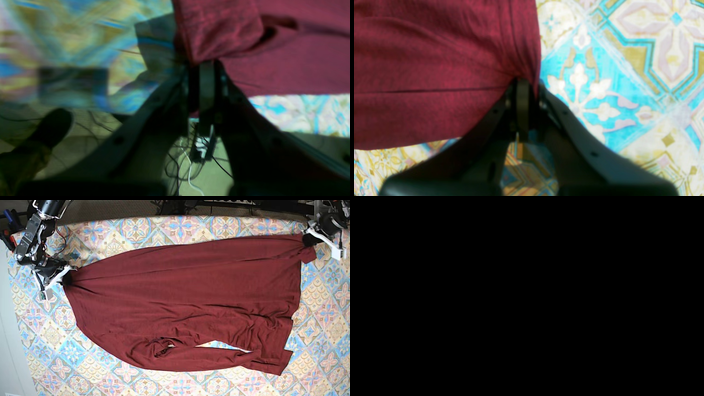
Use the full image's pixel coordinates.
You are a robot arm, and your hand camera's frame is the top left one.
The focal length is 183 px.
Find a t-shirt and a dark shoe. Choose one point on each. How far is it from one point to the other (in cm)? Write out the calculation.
T-shirt: pixel (218, 18), depth ~ 13.5 cm
Dark shoe: pixel (51, 127), depth ~ 75.0 cm
Difference in the image plane ~ 68.2 cm
Depth difference = 75.0 - 13.5 = 61.5 cm
Distance = sqrt(difference in the image plane**2 + depth difference**2) = sqrt(68.2**2 + 61.5**2) = 91.8 cm
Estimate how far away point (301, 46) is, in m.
0.183
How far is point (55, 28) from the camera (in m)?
0.134
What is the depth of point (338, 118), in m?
0.238
